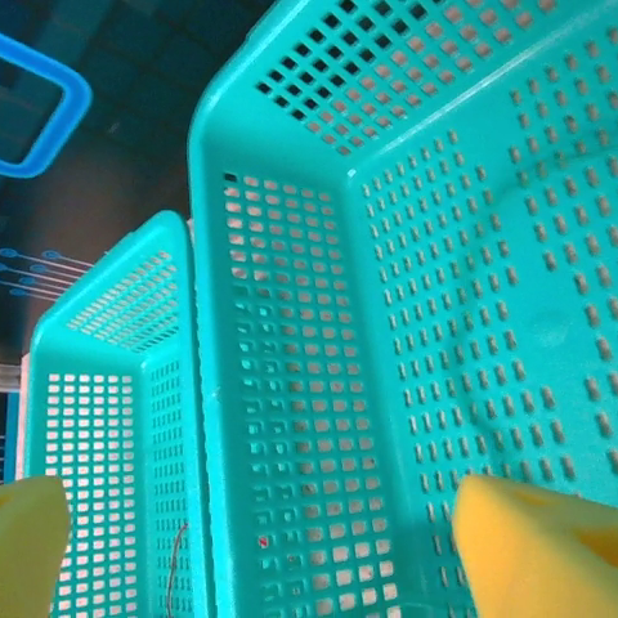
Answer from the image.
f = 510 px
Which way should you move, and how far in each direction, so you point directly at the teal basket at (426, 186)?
98 millimetres right, 10 millimetres up.
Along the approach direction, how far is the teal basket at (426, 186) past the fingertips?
Approximately 225 millimetres.
